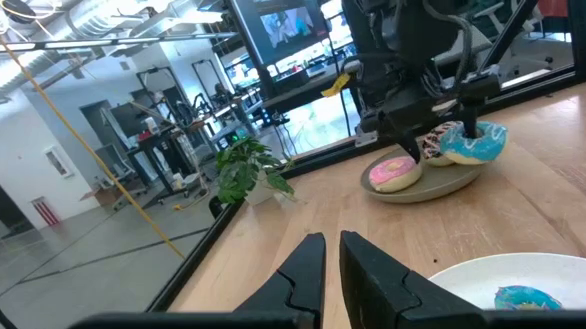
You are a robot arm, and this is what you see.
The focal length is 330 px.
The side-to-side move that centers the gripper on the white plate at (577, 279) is 20 centimetres to the right.
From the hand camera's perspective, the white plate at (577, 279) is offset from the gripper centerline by 10 centimetres down.
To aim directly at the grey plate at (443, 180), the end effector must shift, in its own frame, down.
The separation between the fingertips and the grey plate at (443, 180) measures 40 centimetres.
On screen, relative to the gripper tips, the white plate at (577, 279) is lower.
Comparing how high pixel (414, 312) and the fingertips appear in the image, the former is lower.
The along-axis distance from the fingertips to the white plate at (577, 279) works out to 11 centimetres.
